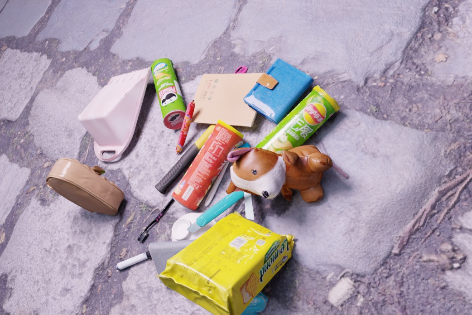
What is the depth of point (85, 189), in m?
1.06
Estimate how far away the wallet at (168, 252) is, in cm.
91.2
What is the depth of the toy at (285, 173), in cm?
82.3
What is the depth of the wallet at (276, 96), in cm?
95.0
